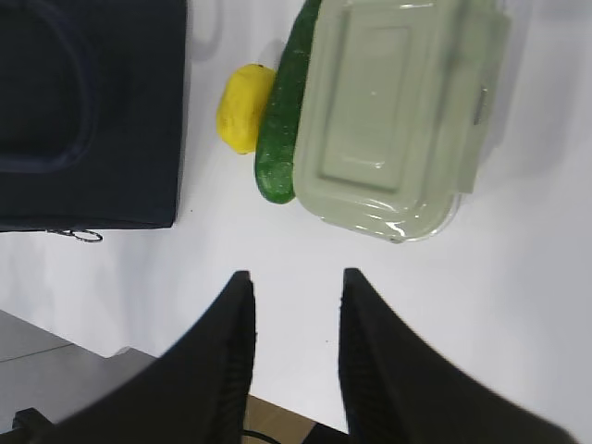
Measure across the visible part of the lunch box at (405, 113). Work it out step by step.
Physical span ≈ 10.4 cm
Edges: (303, 96), (486, 128)
Span in the image = √((486 - 303)² + (128 - 96)²) = 186 px
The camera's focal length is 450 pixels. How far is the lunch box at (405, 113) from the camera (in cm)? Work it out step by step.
Distance from the camera = focal length · physical span / span in the image = 450 · 10.4 / 186 = 25.2 cm
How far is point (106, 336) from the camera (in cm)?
55.1
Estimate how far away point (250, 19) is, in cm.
38.2
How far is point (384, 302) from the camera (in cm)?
9.9
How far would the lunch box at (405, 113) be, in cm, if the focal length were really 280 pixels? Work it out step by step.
Distance from the camera = focal length · physical span / span in the image = 280 · 10.4 / 186 = 15.7 cm
